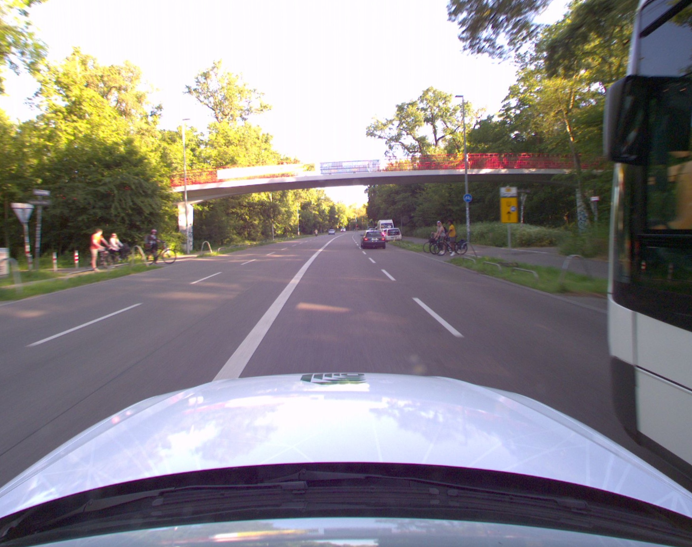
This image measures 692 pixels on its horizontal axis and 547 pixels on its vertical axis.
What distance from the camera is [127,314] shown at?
7.27 meters

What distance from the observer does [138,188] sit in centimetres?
2414

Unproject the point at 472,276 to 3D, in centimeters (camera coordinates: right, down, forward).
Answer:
(396, 3, 1245)

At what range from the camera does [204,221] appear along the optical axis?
128 ft

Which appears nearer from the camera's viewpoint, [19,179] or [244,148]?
[19,179]

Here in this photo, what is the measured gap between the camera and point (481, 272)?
13364 mm

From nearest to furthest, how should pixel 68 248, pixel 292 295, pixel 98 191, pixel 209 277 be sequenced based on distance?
pixel 292 295 < pixel 209 277 < pixel 98 191 < pixel 68 248

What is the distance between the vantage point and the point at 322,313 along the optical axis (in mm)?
7135

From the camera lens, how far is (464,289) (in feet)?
31.9

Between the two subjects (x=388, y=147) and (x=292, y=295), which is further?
(x=388, y=147)

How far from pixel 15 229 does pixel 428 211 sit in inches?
1401

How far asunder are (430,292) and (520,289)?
227 cm

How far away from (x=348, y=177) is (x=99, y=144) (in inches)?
703

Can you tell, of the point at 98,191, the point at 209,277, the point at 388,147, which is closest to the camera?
the point at 209,277

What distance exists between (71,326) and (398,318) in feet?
17.8

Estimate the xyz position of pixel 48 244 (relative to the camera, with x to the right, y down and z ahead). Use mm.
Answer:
(-19890, -1930, 25112)

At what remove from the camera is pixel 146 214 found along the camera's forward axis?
78.4 ft

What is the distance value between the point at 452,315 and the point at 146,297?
6859mm

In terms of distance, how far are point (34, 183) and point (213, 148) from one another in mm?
21063

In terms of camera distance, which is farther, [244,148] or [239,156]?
[244,148]

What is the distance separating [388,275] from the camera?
12.8 meters

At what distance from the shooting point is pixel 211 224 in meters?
36.8

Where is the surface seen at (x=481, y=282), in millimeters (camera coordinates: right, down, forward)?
(3723, 197, 11016)
